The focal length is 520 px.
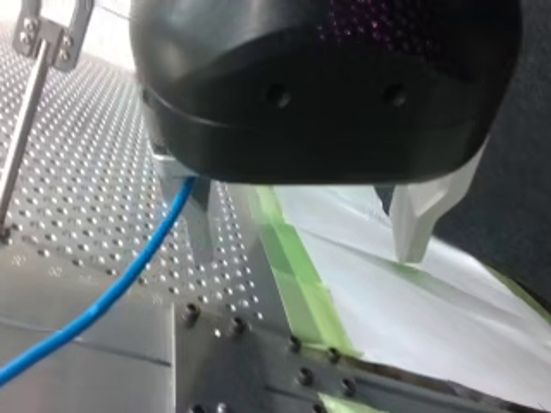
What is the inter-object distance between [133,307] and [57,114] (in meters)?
0.311

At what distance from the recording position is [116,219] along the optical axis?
0.385 m

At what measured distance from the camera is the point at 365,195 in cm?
90.8

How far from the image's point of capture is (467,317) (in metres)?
0.547

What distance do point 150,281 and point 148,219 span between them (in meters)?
0.090

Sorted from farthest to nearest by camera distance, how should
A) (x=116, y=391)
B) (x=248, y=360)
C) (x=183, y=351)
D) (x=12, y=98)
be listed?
(x=12, y=98), (x=248, y=360), (x=183, y=351), (x=116, y=391)

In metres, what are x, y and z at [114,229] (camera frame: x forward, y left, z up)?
(0.370, 0.114, -0.017)

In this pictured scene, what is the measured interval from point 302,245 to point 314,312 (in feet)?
0.412

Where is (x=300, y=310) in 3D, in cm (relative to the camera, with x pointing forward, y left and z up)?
(38.5, -1.8, -7.7)

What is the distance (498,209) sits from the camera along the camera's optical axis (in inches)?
31.80

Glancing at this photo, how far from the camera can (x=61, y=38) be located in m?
0.270

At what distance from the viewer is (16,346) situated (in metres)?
0.233

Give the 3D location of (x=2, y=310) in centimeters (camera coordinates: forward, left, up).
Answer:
(24.9, 13.1, -5.0)

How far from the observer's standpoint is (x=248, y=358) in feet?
0.980

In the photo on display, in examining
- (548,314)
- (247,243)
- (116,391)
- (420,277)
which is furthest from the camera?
(548,314)

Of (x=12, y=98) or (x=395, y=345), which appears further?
(x=12, y=98)

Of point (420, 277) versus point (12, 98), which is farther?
point (420, 277)

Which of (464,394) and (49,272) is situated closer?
(49,272)

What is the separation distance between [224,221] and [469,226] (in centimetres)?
50.2

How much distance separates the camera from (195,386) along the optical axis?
10.02 inches

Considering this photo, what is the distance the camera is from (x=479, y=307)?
23.68 inches

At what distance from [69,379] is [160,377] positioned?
4.4cm

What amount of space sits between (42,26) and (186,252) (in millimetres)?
182
